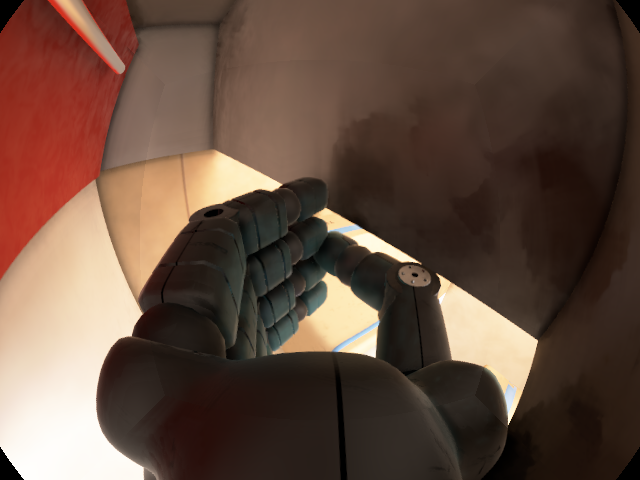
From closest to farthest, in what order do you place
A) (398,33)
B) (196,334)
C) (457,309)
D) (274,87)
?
(196,334)
(398,33)
(274,87)
(457,309)

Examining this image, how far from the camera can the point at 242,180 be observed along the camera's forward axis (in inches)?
24.37

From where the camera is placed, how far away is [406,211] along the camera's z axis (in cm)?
11.7

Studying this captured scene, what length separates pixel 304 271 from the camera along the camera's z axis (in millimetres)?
156

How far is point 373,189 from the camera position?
0.435 ft

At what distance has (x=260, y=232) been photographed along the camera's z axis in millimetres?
107

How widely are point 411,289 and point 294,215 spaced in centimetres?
7.3

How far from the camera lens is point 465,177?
85mm

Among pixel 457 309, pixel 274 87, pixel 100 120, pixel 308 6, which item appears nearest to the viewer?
pixel 308 6

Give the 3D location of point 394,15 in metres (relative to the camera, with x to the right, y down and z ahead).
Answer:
(0.041, -0.125, 0.079)

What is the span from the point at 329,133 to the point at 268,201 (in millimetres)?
78

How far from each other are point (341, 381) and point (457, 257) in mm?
94

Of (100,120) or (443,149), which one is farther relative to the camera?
(100,120)

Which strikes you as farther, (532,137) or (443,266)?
(443,266)

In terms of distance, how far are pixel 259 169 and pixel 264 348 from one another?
22.4cm

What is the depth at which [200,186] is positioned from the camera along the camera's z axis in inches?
21.75

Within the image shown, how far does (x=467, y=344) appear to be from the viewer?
2.535m

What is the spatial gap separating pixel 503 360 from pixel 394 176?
11.398 ft

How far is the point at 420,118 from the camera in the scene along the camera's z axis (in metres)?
0.094

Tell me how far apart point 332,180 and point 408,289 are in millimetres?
94

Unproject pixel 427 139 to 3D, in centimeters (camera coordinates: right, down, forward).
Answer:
(5.2, -4.8, 9.5)

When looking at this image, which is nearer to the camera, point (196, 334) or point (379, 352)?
point (196, 334)

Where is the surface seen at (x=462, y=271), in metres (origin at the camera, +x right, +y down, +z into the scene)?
(0.069, 0.015, 0.095)
